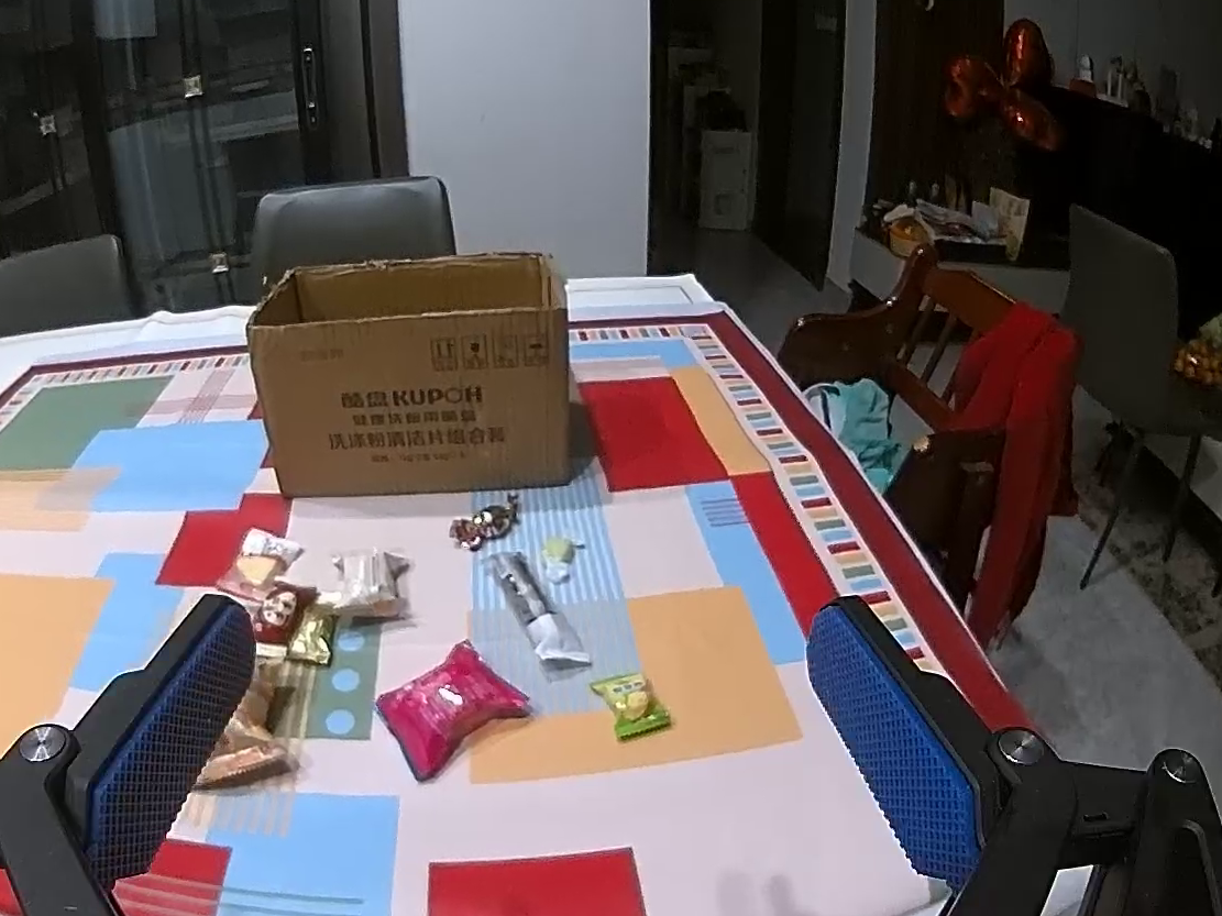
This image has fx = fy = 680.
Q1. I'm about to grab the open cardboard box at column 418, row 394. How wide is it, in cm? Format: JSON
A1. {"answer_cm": 23.0}

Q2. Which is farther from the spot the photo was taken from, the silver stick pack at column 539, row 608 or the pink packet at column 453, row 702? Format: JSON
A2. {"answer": "silver stick pack"}

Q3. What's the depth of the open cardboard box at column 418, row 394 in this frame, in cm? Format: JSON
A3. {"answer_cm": 48.2}

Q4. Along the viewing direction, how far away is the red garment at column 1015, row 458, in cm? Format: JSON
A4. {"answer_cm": 62.7}

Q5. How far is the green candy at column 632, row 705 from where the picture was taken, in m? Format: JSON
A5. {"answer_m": 0.340}

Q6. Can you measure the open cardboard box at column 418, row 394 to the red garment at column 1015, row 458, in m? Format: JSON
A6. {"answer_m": 0.651}

